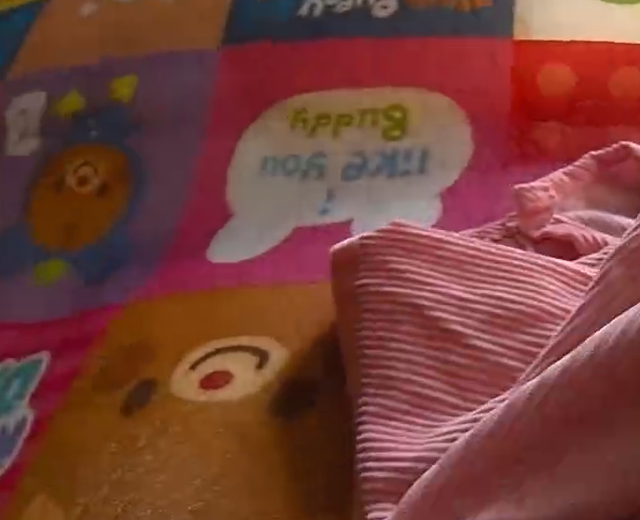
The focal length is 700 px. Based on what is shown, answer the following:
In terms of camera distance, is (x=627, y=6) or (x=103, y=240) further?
(x=103, y=240)

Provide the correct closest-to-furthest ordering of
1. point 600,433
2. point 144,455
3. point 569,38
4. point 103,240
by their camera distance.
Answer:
1. point 600,433
2. point 144,455
3. point 569,38
4. point 103,240

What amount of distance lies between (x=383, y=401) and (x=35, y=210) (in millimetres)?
355

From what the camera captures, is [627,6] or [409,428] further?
[627,6]

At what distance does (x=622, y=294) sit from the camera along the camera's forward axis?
0.163m

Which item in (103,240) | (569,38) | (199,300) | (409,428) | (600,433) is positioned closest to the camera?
(600,433)

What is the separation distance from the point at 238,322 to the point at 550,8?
27.6 centimetres

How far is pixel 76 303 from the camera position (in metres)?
0.417

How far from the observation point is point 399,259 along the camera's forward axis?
0.787ft

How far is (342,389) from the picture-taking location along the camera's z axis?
0.262 m

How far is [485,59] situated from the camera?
16.22 inches

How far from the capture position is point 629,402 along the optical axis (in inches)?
5.95

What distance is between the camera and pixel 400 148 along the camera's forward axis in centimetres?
41.1

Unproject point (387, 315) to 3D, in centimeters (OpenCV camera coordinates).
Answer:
(2.2, 1.8, 23.1)

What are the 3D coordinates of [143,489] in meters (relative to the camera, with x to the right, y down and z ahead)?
(-0.069, 0.083, 0.248)

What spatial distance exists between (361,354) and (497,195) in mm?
163

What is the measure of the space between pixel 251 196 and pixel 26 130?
21.0 cm

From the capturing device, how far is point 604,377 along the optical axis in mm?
151

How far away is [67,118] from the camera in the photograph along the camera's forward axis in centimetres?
49.0

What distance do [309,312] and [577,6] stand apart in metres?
0.265

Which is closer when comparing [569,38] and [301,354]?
[301,354]

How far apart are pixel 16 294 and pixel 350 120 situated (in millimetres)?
249

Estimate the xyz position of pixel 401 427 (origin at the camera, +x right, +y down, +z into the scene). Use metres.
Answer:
(0.025, 0.051, 0.208)
